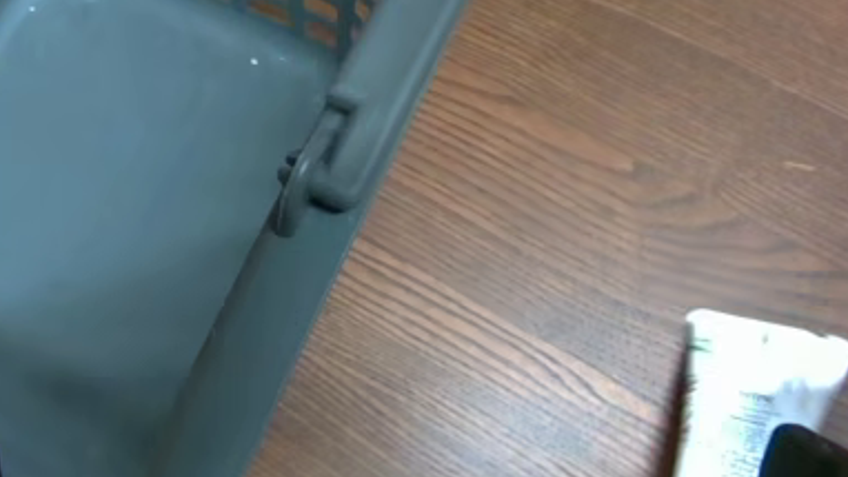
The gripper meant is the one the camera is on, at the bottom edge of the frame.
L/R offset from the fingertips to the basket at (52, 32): left 7.3 inches
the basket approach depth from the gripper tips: 13.8 inches
